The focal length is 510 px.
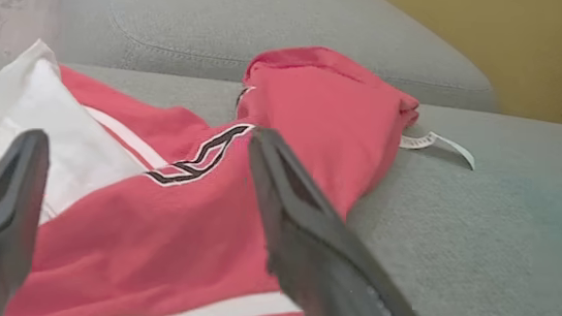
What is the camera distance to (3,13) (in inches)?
48.07

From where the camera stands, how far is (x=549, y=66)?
76.9 cm

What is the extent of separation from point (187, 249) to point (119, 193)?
3.5 centimetres

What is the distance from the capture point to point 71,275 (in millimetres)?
174

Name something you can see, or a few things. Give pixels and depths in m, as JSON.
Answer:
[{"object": "garment", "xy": [148, 231], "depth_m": 0.195}]

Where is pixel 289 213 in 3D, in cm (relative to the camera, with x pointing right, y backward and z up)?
(0.1, -8.7, -0.9)

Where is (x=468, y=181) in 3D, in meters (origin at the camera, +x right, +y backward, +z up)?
(0.118, -0.371, -0.014)

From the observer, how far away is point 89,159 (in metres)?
0.222

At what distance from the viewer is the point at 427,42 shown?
77.7 centimetres

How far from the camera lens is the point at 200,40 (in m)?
0.566

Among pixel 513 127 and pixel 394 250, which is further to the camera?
pixel 513 127

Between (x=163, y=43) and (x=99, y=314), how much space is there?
0.422 metres

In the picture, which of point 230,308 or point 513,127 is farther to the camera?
point 513,127

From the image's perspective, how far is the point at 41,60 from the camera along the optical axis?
0.787 ft

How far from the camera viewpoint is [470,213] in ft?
1.100

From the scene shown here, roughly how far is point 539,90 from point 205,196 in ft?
2.266

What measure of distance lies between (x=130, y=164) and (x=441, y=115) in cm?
31.7

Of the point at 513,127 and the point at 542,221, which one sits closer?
the point at 542,221
